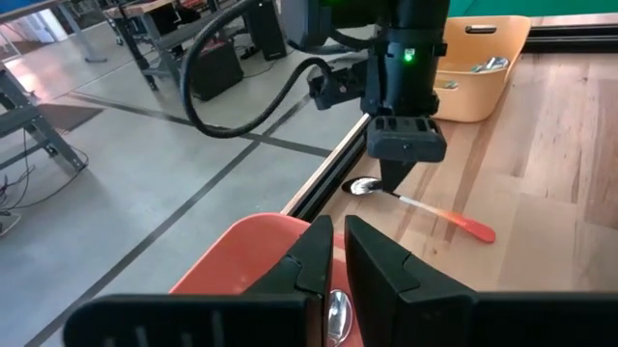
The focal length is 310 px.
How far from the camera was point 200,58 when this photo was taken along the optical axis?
2.72 m

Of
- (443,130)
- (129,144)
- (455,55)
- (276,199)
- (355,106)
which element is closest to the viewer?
(443,130)

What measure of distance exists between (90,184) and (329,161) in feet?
7.84

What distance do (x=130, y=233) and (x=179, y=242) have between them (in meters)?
0.35

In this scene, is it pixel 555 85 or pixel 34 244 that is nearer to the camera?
pixel 555 85

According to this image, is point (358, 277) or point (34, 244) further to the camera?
point (34, 244)

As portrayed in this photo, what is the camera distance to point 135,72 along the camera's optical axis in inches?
159.23

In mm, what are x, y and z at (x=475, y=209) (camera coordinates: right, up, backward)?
(166, -34, -314)

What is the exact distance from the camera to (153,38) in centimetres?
277.6

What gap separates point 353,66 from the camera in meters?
0.27

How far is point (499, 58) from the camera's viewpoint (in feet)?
1.60

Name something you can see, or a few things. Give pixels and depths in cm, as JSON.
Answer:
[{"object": "orange spoon", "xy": [425, 204], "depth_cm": 33.2}]

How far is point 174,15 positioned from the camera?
2.98 meters

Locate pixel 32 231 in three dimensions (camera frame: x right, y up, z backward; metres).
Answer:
(-1.710, -0.342, -1.898)

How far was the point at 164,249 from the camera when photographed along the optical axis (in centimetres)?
156.3

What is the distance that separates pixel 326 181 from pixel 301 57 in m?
3.16

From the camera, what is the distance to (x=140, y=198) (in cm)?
194.0

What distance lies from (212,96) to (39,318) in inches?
82.12
